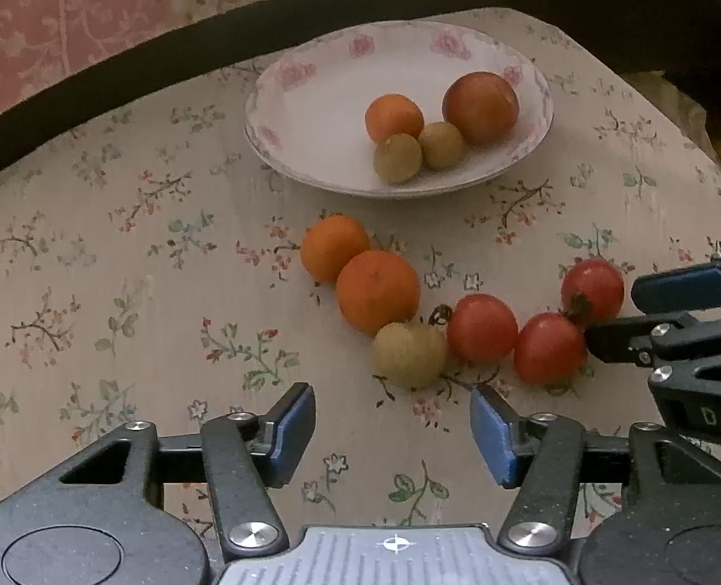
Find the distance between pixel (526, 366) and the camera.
approximately 18.0 cm
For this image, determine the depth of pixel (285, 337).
approximately 21.4 cm
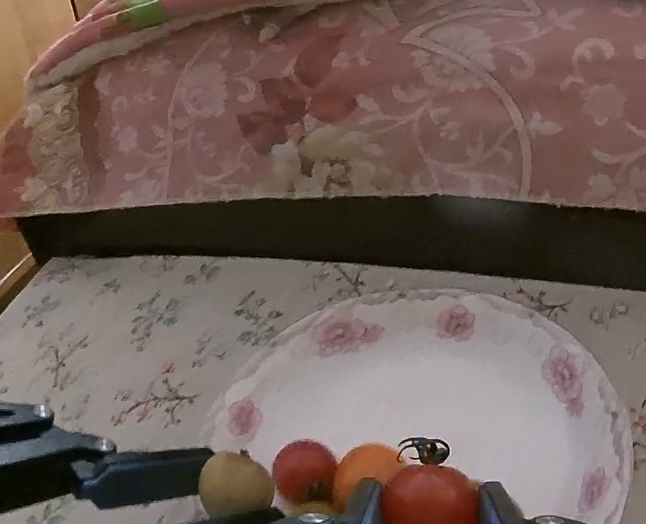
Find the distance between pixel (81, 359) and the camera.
approximately 35.9 cm
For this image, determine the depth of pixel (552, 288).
approximately 29.6 cm
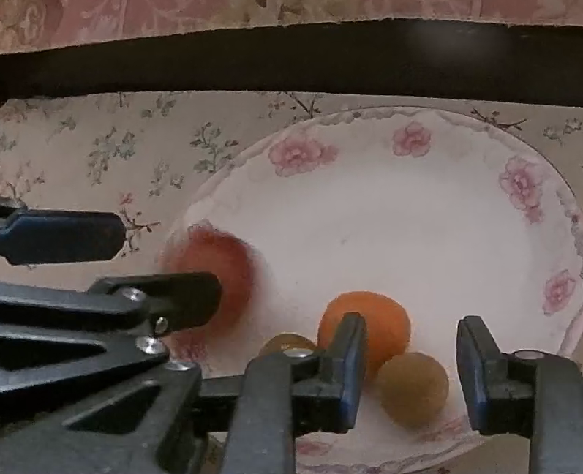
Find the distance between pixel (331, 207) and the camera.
approximately 26.7 cm
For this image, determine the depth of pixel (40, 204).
approximately 34.9 cm
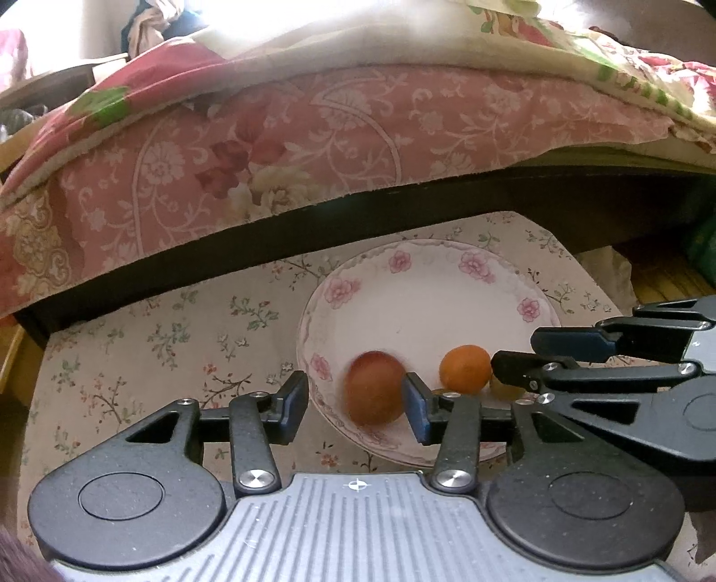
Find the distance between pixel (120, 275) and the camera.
approximately 27.0 cm
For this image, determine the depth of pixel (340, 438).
approximately 20.4 cm
